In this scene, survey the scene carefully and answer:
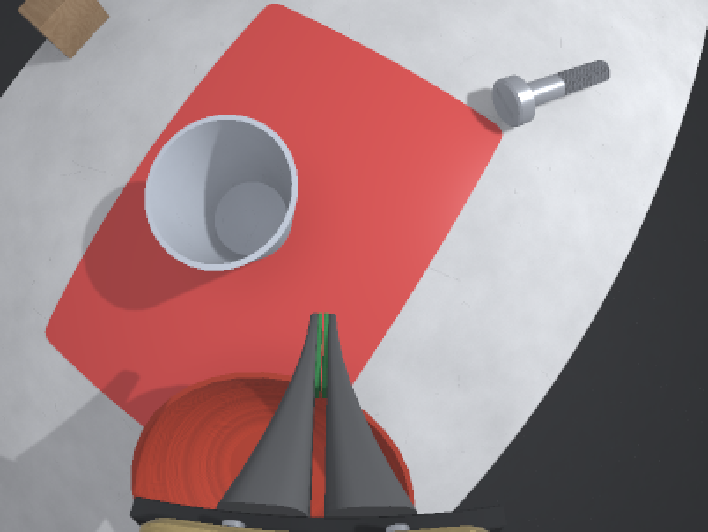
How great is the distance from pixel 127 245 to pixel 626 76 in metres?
0.458

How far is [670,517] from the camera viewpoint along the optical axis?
46.16 inches

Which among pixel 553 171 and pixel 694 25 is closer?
pixel 553 171

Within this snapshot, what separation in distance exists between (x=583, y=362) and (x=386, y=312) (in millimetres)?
1215

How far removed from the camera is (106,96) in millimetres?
288

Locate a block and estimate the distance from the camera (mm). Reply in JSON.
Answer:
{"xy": [64, 11], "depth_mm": 244}

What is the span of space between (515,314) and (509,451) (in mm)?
1119

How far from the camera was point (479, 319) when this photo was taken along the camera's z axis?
28.5 cm

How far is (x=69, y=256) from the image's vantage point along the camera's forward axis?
27.8 cm

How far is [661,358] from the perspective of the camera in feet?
3.992

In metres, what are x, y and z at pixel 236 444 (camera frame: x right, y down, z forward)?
(-0.081, 0.127, 0.267)

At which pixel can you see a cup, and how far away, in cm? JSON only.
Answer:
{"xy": [222, 192], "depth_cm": 27.6}

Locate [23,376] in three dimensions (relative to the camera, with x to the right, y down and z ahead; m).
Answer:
(-0.279, 0.099, 0.269)

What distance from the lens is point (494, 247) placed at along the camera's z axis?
0.289 metres

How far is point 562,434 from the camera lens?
46.74 inches

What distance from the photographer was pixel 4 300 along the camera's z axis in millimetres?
272

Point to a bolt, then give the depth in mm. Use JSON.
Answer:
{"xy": [522, 97], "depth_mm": 260}

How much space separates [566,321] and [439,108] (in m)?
0.188
